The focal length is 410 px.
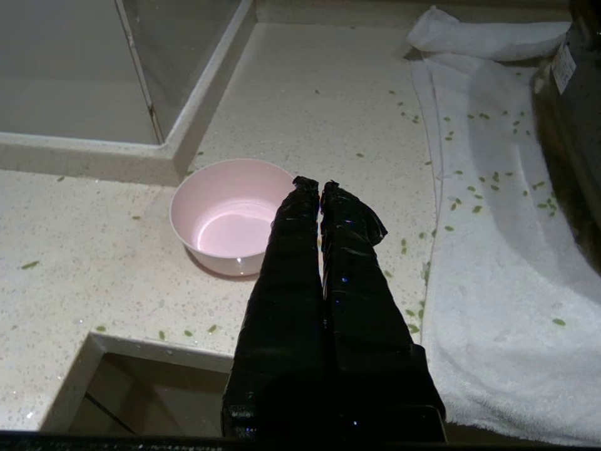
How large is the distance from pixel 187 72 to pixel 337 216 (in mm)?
408

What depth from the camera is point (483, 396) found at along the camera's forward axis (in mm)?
309

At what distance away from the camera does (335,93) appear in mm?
573

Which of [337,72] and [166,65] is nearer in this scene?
[166,65]

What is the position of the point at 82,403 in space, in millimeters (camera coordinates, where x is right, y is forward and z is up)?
(-186, 332, -152)

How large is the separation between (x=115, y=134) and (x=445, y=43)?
1.566ft

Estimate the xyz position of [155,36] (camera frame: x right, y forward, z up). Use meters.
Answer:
(-0.137, 0.379, 0.179)

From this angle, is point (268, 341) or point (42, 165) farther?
point (42, 165)

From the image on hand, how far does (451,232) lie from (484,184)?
84mm

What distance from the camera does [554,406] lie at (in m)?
0.303

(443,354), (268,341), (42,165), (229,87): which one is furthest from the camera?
(229,87)

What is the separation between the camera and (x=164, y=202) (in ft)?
1.389

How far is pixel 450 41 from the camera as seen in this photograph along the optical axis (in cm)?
60.7

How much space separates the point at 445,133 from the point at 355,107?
0.120 m

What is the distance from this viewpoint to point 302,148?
496 millimetres

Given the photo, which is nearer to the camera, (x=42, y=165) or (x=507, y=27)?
(x=42, y=165)

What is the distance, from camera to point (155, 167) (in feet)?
1.386

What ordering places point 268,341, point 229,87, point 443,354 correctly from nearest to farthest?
point 268,341 < point 443,354 < point 229,87

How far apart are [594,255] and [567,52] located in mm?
202

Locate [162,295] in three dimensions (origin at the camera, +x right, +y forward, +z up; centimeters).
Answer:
(-12.4, 35.7, -6.3)

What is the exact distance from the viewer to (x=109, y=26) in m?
0.331

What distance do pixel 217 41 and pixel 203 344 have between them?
43.0 centimetres

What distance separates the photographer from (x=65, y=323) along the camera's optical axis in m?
0.337
